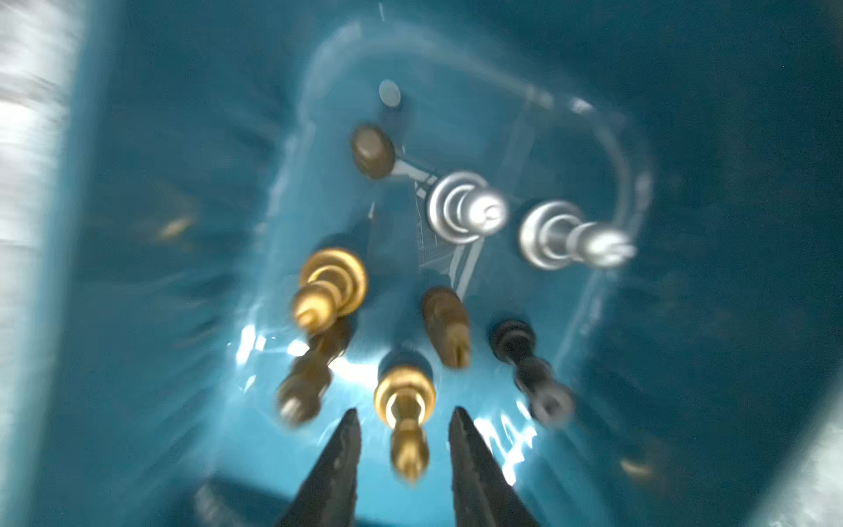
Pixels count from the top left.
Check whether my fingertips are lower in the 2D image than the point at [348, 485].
no
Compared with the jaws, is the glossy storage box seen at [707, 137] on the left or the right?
right
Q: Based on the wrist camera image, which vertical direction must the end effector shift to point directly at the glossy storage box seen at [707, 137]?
up
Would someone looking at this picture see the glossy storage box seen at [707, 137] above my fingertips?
yes
